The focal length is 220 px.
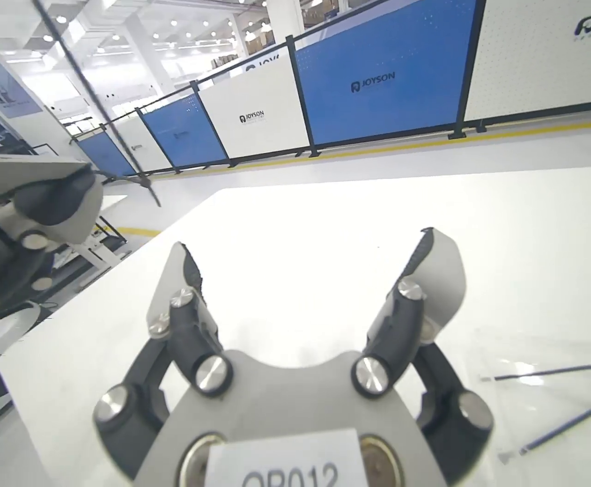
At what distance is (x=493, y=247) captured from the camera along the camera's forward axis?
26.2 centimetres

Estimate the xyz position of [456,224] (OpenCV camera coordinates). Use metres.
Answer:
(0.233, -0.011, 0.305)

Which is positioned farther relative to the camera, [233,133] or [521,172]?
[233,133]

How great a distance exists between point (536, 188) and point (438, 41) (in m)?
1.942

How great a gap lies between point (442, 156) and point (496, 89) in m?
0.574

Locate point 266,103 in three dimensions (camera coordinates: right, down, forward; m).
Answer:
(-0.356, -1.470, 2.361)

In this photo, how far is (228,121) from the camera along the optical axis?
2664 millimetres

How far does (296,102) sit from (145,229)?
6.907ft

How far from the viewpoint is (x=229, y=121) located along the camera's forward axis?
2.653 m

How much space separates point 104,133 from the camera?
3581 mm

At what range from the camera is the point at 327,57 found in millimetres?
1914

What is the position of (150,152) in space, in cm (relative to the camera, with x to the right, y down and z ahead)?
(-249.2, -135.8, 347.2)

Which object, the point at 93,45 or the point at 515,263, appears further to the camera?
the point at 93,45

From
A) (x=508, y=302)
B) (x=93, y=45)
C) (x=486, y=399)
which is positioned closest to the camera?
(x=486, y=399)

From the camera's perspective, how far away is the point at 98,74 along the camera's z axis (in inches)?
161.32

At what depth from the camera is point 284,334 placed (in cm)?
24.9

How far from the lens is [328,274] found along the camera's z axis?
302 mm

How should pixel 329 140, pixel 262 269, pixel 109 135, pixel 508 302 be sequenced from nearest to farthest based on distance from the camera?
1. pixel 508 302
2. pixel 262 269
3. pixel 329 140
4. pixel 109 135

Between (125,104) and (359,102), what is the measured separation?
17.112 ft

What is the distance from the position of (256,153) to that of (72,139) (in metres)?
3.923

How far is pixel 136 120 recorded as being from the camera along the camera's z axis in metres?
3.145

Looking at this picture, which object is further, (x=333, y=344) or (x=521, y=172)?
(x=521, y=172)

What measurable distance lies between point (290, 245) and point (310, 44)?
2327 millimetres
